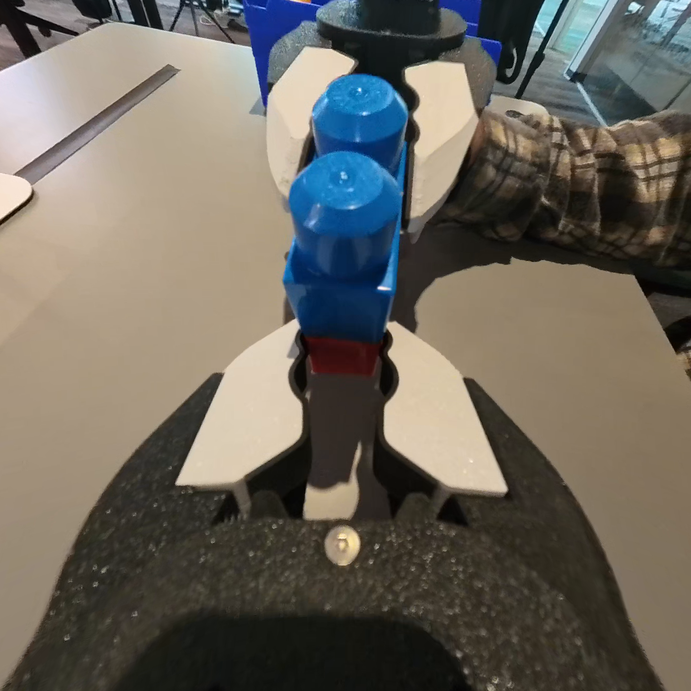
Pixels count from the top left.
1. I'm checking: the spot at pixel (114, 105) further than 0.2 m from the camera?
Yes
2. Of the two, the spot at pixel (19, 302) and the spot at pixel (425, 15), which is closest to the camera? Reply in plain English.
Should be the spot at pixel (425, 15).
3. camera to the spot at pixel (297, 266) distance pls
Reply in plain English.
0.079 m, roughly.
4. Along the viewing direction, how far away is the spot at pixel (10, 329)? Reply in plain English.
Around 0.190 m.
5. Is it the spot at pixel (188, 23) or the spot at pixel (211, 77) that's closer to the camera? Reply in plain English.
The spot at pixel (211, 77) is closest.
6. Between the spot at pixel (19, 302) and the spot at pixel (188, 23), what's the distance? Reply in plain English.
roughly 3.913 m
